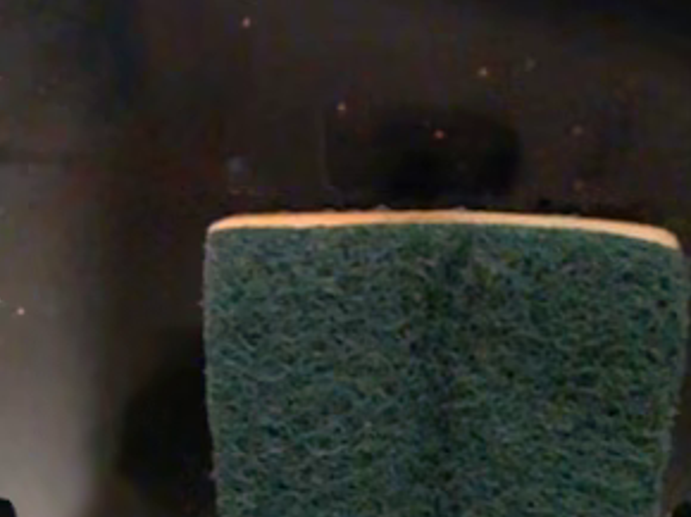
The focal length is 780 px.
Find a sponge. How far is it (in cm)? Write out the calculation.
Pixel: (446, 465)
Edge pixels: (213, 456), (668, 456)
Size in the image = 668 - 213 = 455 px
Physical size ≈ 4.8 cm
Distance = focal length × physical size / size in the image = 780 × 4.8 / 455 = 8.2 cm
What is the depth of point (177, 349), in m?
0.118
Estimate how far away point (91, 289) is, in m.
0.118
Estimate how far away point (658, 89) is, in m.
0.109
